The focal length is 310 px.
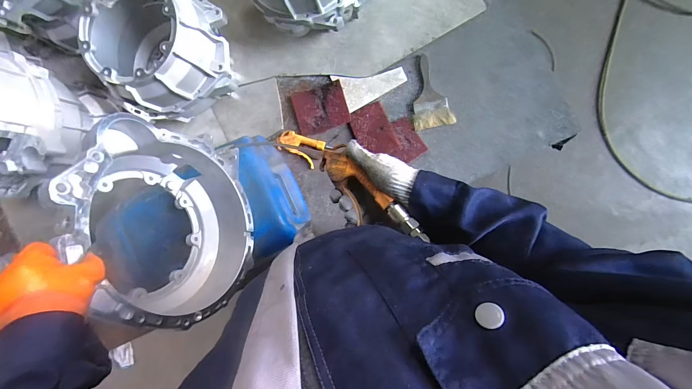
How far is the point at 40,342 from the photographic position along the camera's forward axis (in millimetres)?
310

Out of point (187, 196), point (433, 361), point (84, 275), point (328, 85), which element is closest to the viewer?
point (433, 361)

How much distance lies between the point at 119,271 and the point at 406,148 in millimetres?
785

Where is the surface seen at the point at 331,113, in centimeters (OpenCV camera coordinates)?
(-4.0, -23.1, 89.5)

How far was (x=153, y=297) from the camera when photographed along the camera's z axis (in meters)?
0.57

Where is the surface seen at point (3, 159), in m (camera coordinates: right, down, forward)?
(-0.749, -0.076, 0.684)

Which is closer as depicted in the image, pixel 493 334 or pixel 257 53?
pixel 493 334

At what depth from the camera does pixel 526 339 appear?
0.488 feet

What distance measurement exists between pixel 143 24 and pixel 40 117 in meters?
0.38

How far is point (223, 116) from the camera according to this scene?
0.96 m

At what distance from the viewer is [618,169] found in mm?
1256

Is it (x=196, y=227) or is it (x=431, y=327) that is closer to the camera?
(x=431, y=327)

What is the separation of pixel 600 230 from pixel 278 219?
129.2cm

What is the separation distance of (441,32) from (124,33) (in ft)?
2.86

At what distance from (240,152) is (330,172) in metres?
0.31

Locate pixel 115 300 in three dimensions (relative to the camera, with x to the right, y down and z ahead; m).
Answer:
(-0.310, 0.143, 0.420)

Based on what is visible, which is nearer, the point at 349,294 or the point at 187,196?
the point at 349,294

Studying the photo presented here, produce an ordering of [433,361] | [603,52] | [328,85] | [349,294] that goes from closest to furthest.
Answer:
[433,361]
[349,294]
[328,85]
[603,52]

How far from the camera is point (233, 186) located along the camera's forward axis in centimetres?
65.5

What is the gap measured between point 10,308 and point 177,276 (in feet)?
1.02

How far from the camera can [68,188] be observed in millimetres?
396

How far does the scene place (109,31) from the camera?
800 millimetres

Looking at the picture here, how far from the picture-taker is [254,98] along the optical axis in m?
0.96
